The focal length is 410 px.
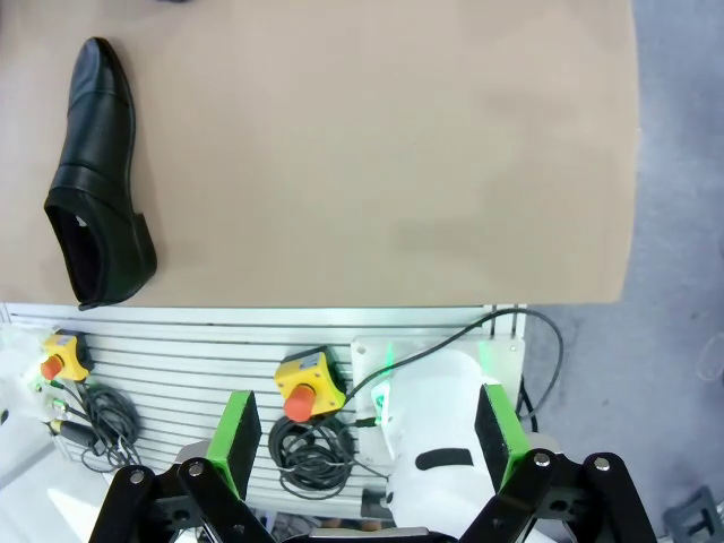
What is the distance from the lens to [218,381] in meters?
0.636

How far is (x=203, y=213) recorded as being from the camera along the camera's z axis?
15.09 inches

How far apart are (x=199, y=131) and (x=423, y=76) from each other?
21.1 centimetres

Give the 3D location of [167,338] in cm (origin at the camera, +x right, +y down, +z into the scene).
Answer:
(-31.4, 9.7, 61.7)

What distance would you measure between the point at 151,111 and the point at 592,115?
1.366 feet

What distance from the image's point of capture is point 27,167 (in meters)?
0.384

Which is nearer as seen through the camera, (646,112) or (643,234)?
(646,112)

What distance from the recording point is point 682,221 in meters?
1.132

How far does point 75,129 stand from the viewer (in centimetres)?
29.9

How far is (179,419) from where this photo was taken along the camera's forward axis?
68.4 cm

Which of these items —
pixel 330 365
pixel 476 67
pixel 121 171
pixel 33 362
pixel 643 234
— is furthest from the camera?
pixel 643 234

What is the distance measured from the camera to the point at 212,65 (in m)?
0.327

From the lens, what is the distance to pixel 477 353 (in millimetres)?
542

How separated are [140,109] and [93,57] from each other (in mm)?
79

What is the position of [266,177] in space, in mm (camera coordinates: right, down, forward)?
(-86, -94, 363)

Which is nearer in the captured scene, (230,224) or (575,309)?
(230,224)

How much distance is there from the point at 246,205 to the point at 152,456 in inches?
26.06

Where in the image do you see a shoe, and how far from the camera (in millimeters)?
(97, 182), 307 millimeters
